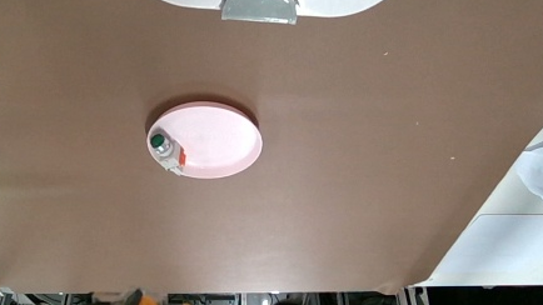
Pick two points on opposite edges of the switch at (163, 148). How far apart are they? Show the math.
Actual size ≈ 7.6 cm
Opposite edges: (151, 136), (183, 168)
Size in pixels = √((183 - 151)² + (168 - 136)²) = 45 px
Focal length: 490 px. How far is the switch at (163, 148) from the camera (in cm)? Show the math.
Distance = focal length × actual size / size in pixels = 490 × 7.6 / 45 = 82.8 cm
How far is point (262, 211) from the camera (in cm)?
96.9
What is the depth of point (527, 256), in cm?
114.7
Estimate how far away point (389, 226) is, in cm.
102.2
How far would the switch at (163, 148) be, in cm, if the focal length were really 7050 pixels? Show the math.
Distance = focal length × actual size / size in pixels = 7050 × 7.6 / 45 = 1190.7 cm
